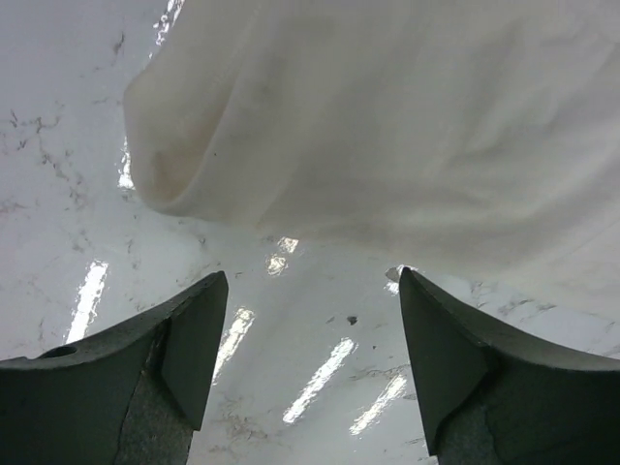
Which is nearer to us in this shot, the point at [46, 134] or the point at [176, 429]?
A: the point at [176, 429]
B: the point at [46, 134]
A
camera to the point at [538, 198] distance pls
A: 17.5 cm
B: 10.1 cm
A
Which one's further back, the point at [89, 341] or the point at [323, 108]?
A: the point at [89, 341]
B: the point at [323, 108]
B
What's the distance from my viewpoint to the point at [159, 89]?
A: 122.4 cm
B: 27.4 cm
C: 57.9 cm
D: 13.0 cm
D
